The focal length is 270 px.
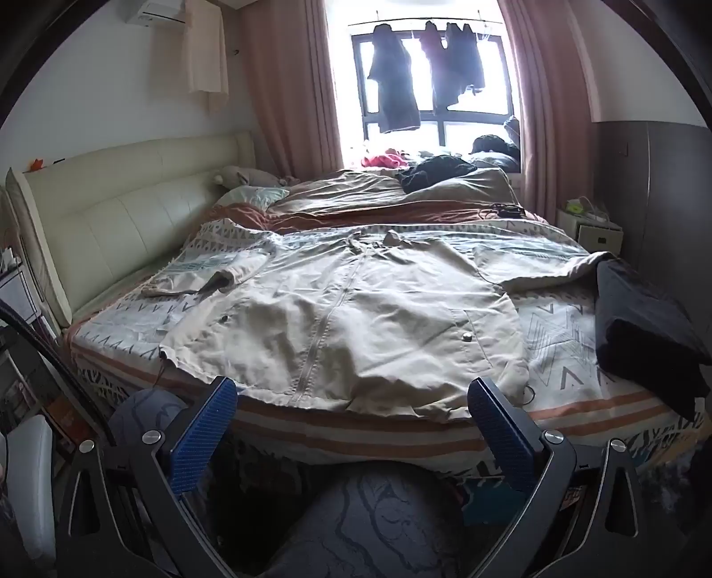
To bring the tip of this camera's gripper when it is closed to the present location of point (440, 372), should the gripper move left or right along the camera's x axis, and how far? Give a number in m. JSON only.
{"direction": "right", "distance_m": 0.106}

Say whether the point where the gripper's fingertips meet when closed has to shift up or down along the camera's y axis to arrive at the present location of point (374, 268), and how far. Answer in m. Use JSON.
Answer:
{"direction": "up", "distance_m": 0.116}

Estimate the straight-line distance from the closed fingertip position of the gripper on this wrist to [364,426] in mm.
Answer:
192

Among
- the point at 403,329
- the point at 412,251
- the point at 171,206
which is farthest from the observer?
the point at 171,206

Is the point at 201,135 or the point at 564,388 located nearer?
the point at 564,388

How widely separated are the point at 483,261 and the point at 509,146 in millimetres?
1640

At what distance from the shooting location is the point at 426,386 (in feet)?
0.981

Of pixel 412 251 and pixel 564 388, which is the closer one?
pixel 564 388

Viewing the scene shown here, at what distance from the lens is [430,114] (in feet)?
7.097

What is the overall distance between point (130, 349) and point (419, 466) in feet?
1.833

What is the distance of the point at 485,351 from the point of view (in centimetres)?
35.1

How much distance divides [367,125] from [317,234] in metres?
2.047

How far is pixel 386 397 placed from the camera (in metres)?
0.303

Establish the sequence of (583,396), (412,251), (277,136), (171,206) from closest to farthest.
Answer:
(583,396) < (412,251) < (171,206) < (277,136)

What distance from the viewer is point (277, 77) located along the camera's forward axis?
5.000 feet

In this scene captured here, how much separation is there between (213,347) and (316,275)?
305mm

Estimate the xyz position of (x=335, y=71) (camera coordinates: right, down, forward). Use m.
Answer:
(-0.112, -1.642, 1.530)

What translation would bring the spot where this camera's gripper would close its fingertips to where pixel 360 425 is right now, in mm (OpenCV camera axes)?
(8, 98, 166)

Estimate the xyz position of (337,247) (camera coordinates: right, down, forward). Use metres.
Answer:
(-0.045, -0.172, 0.874)

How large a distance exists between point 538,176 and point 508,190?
464mm

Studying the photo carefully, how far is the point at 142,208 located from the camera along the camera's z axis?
0.988m

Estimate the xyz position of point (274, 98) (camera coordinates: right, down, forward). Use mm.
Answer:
(-556, -1474, 1618)

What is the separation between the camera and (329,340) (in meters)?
0.401

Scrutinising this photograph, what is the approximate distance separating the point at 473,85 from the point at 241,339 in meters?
2.342

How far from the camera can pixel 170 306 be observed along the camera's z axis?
2.057ft

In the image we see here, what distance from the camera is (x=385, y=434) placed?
11.20 inches

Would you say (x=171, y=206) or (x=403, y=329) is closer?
(x=403, y=329)
